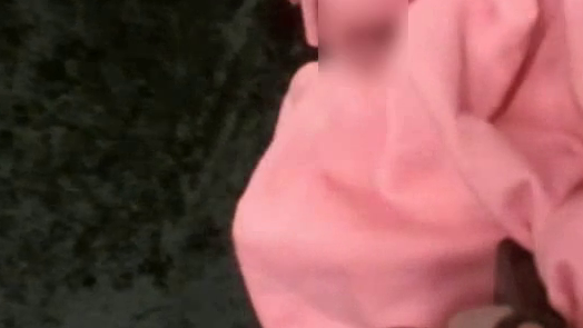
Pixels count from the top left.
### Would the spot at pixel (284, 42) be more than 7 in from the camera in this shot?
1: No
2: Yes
2

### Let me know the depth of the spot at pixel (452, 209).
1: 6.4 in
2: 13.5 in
1

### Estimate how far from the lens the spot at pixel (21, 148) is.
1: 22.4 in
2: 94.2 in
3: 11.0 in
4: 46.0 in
3

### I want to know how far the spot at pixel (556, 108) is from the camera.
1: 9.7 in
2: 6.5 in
2

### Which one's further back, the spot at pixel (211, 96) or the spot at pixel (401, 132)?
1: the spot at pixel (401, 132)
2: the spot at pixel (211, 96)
2

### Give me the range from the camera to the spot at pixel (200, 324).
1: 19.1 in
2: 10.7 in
2

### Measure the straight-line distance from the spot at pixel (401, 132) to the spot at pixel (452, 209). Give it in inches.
0.8 in

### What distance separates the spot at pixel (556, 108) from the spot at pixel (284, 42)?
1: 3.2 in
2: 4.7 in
2

